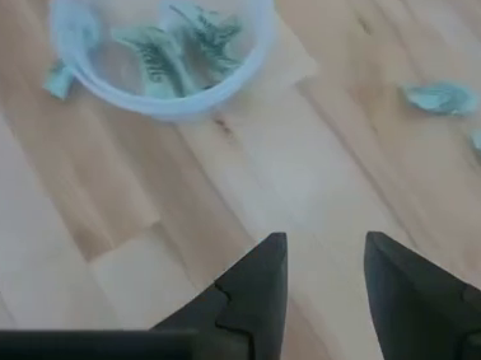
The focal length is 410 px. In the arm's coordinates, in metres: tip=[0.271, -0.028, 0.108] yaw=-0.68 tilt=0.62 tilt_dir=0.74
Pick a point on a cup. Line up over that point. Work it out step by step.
Cup: pixel (174, 43)
Where the gripper would land: (284, 265)
Offset right in the image ≈ -0.066 m
Offset up in the image ≈ 0.123 m
Image right, in the arm's axes = (cos(yaw), sin(yaw)) = (cos(-0.68), sin(-0.68)) = (0.778, -0.629)
Image up, in the arm's axes = (-sin(yaw), cos(yaw)) = (0.629, 0.778)
Move = offset right × image right + offset up × image up = -0.066 × (0.778, -0.629) + 0.123 × (0.629, 0.778) = (0.026, 0.137) m
Target = tip + move = (0.271, -0.028) + (0.026, 0.137) = (0.297, 0.109) m
Length of the move = √(0.026² + 0.137²) = 0.139 m
Lined up already (within 0.02 m)? 0.139 ≥ 0.02, so no
